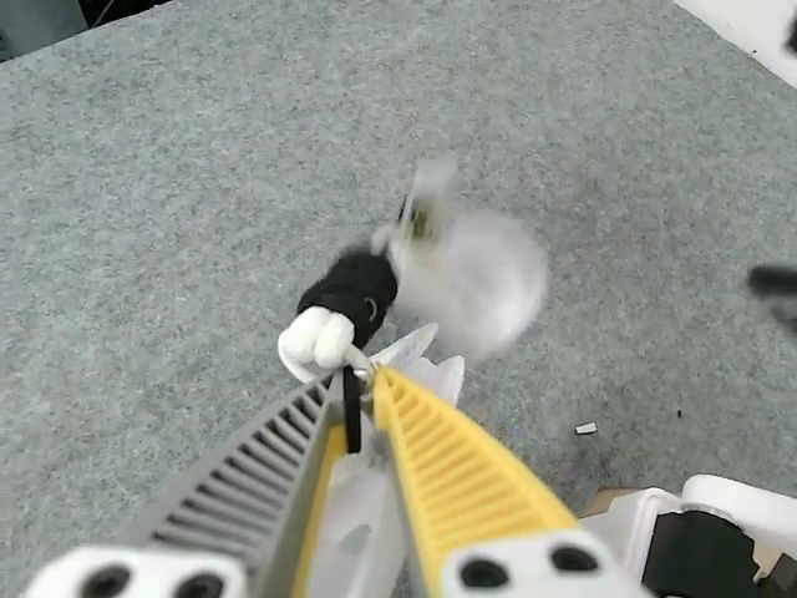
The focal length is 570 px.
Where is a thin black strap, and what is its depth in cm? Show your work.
Location: (353, 425)
Endpoints: (352, 368), (352, 454)
Apparent size = 454 - 368 = 86 px
Real size ≈ 1.9 cm
Distance from the camera = focal length * real size / apparent size = 570 * 1.9 / 86 = 12.6 cm
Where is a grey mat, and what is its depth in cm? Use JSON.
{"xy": [187, 188], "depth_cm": 38.8}
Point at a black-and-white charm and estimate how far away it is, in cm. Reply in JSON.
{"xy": [350, 295], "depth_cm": 14.4}
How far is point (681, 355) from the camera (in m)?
0.386
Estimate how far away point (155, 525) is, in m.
0.080
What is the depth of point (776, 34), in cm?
54.2
